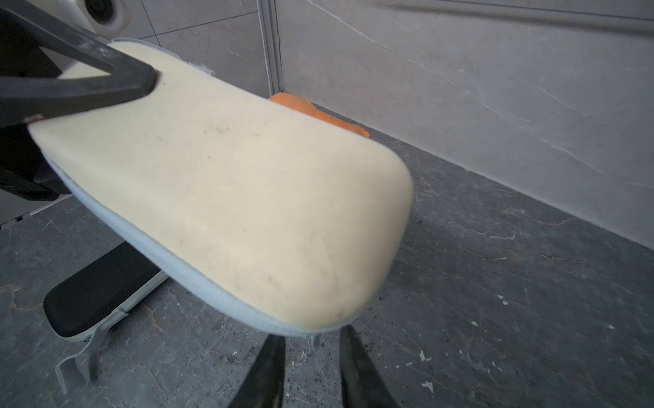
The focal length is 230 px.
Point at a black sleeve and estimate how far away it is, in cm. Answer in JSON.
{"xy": [98, 283], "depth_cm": 26.3}
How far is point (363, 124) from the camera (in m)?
0.561
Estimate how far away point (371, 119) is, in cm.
54.7
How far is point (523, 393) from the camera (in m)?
0.225
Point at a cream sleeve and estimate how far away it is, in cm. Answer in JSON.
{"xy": [229, 184], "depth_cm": 8.6}
